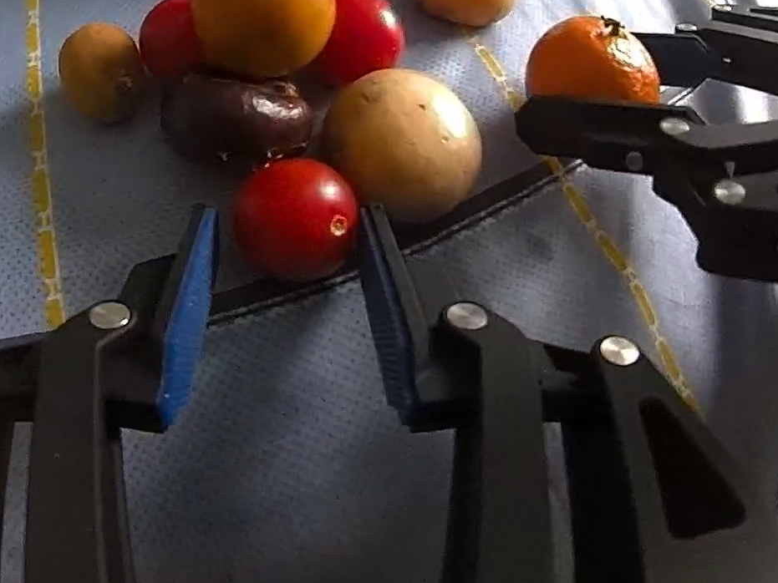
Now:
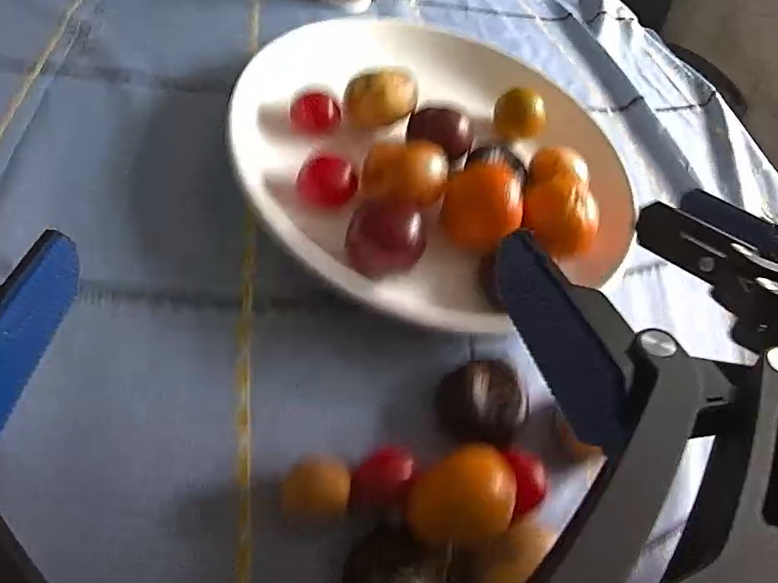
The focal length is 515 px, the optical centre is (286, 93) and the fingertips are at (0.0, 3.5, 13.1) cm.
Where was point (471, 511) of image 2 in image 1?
out of view
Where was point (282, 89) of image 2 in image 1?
out of view
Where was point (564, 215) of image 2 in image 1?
out of view
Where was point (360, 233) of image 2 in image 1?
out of view
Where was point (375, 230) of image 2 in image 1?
out of view
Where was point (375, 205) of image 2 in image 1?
out of view
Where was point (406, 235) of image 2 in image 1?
out of view
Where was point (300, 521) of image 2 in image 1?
[89, 107]
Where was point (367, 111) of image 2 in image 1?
out of view
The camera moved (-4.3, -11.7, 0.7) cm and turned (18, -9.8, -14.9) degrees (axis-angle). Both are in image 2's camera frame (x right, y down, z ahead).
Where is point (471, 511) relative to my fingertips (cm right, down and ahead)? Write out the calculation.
Match in image 1: out of view, so can't triangulate
Depth by eye: about 11.7 cm
Right of the camera: about 6.0 cm
Down from the camera: about 13.6 cm
Offset = (right, down, depth) - fingertips = (6.0, 13.6, 11.7) - (0.0, 3.5, 13.1) = (6.0, 10.1, -1.4) cm
If I closed now, would that point be between the fingertips? no
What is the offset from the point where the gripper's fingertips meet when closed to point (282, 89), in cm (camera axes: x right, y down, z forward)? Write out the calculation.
Match in image 1: out of view, so can't triangulate
Depth by eye: about 32.7 cm
Right of the camera = (x - centre x) * depth / focal length = (282 - 286) * 32.7 / 515 = -0.3 cm
Down from the camera = (y - centre y) * depth / focal length = (89 - 93) * 32.7 / 515 = -0.3 cm
Offset = (right, down, depth) - fingertips = (-0.3, -0.3, 32.7) - (0.0, 3.5, 13.1) = (-0.3, -3.8, 19.6) cm
If I closed now, would that point be between the fingertips? no
